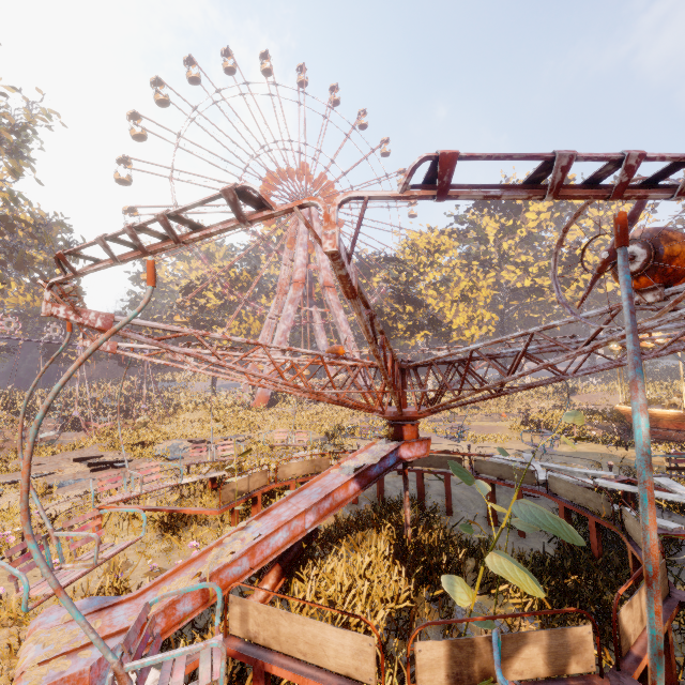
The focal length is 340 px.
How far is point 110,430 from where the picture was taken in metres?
22.9

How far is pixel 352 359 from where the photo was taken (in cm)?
528

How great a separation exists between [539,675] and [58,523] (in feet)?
31.0

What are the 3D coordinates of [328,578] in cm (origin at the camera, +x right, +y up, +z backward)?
(-21, -338, -490)

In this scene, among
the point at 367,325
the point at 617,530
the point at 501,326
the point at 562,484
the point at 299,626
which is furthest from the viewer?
the point at 501,326

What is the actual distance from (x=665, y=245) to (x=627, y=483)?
8287 mm

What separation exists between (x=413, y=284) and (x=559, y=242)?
42483mm

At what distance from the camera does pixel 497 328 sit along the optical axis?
6725 centimetres

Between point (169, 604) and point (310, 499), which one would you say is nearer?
point (169, 604)

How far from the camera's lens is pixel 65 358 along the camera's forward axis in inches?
2057

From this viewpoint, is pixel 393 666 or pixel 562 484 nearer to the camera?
pixel 393 666

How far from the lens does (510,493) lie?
10031mm

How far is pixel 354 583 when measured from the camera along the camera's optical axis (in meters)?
4.78

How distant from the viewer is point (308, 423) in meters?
24.1

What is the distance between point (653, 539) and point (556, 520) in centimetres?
213

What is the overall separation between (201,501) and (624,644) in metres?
8.42

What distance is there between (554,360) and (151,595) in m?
4.94

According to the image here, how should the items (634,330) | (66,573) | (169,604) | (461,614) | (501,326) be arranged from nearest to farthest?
(634,330) < (66,573) < (169,604) < (461,614) < (501,326)

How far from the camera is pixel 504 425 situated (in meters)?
22.0

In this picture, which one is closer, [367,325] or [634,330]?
[634,330]

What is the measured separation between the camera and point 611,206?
56.3 metres

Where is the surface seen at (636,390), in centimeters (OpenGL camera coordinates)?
(98, -16, -114)

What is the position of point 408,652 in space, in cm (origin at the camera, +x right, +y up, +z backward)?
(51, -238, -263)
